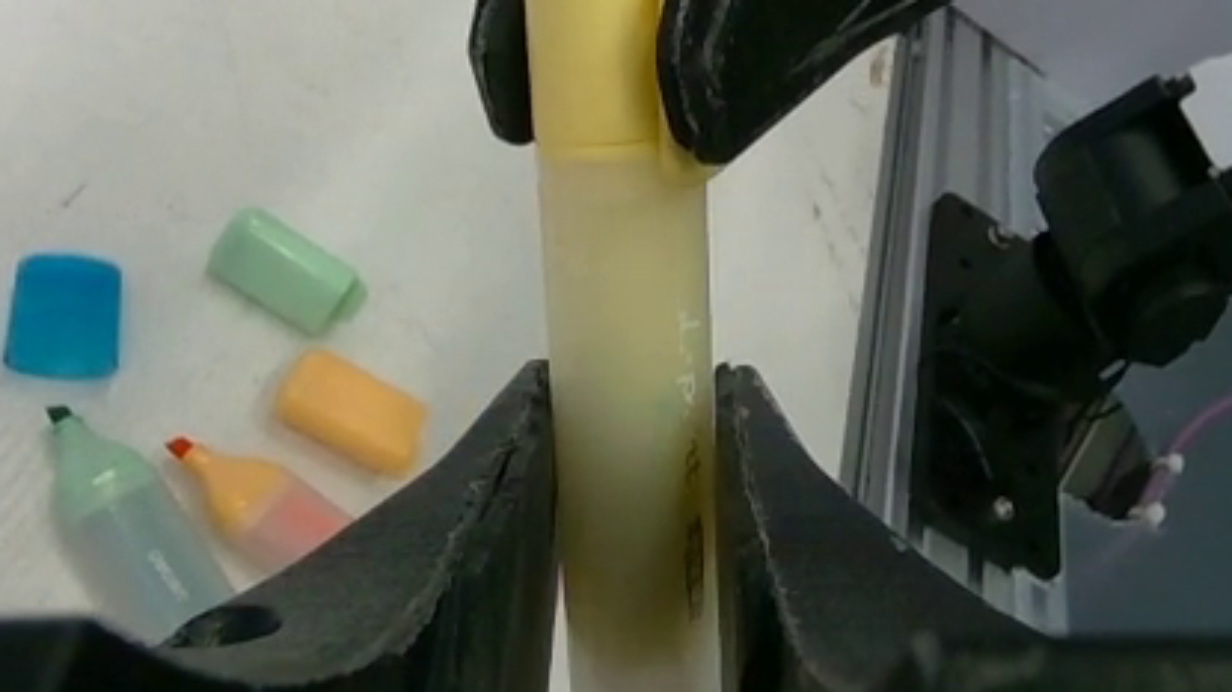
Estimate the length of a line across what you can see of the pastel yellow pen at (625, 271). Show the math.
Physical size: about 1.8 cm
Edges: (544, 272), (707, 271)
Apparent size = sqrt((707 - 544)^2 + (272 - 271)^2) = 163 px
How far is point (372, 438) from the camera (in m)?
0.325
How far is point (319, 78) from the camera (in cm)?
41.7
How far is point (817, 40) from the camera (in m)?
0.128
